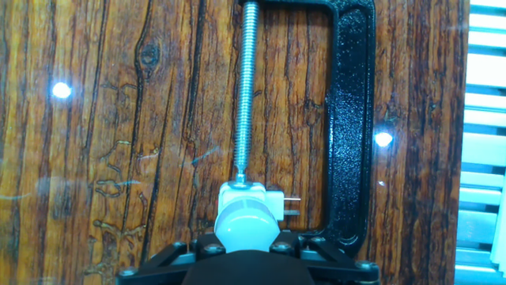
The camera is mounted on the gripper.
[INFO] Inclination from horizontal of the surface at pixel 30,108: 0 degrees
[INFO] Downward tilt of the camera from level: 88 degrees
